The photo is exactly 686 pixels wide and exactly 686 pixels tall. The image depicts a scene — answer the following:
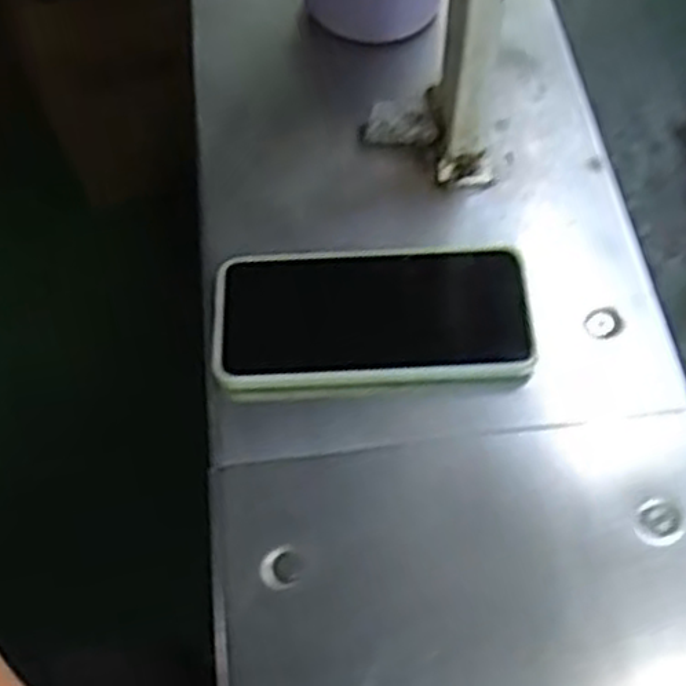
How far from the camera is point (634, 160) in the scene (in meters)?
0.592

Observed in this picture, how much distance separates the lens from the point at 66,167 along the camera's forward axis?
4.479 feet

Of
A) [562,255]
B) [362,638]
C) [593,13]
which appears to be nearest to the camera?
[362,638]

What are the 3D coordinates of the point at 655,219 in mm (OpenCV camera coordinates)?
(186, -73, 570)

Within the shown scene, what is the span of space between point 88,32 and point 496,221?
2.653ft

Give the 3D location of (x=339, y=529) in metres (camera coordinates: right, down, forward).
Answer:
(-0.001, 0.087, 0.455)

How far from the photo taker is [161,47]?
121.4 cm

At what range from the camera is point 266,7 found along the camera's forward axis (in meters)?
0.648

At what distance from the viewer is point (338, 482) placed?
1.538 ft

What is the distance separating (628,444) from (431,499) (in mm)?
103

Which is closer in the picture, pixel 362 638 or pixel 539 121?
pixel 362 638

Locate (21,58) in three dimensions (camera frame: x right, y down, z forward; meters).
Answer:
(-0.394, -0.349, 1.196)

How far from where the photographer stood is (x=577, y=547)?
0.448 metres

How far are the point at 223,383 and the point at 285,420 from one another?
3.6 centimetres

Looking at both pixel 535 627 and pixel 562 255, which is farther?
pixel 562 255

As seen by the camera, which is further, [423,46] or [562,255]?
[423,46]

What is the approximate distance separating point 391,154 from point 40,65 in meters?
0.789

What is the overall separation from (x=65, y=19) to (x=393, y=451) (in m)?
0.885

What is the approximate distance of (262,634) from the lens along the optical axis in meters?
0.429

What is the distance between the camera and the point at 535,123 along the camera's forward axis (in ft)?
1.927

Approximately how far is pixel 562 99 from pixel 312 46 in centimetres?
16.6

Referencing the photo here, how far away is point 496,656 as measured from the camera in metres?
0.419

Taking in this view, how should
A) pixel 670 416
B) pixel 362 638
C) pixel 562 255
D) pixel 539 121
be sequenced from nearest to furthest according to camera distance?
pixel 362 638
pixel 670 416
pixel 562 255
pixel 539 121
